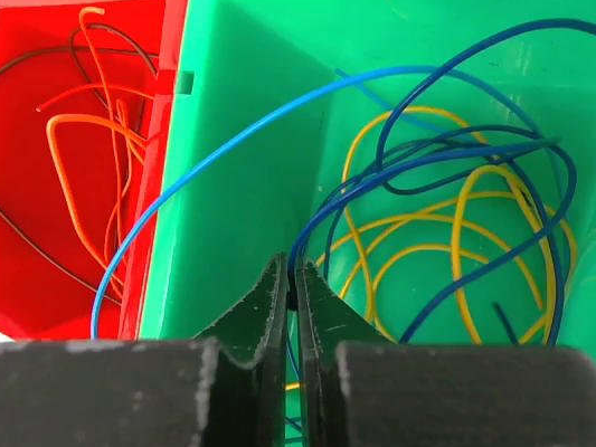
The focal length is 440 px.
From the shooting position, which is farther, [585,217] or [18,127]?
[18,127]

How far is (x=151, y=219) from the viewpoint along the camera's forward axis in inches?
5.04

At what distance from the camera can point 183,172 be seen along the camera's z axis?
0.122 metres

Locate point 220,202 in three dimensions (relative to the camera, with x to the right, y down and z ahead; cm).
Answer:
(-2.4, -0.6, 13.4)

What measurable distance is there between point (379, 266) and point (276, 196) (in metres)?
0.049

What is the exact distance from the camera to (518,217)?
0.477 feet

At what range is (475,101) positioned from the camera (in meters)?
0.150

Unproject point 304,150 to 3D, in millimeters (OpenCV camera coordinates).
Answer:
(3, -28, 166)

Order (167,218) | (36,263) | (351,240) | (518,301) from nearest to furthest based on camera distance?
1. (167,218)
2. (518,301)
3. (351,240)
4. (36,263)

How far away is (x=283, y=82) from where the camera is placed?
0.144 metres

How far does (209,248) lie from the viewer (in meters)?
0.135

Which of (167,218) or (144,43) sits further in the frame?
(144,43)

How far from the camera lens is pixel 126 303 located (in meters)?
0.135

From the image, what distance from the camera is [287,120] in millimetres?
153

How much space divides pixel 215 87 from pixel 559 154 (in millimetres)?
107

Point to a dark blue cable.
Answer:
(314,224)

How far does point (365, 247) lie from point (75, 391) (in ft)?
0.483

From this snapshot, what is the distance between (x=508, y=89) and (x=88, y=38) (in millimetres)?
162
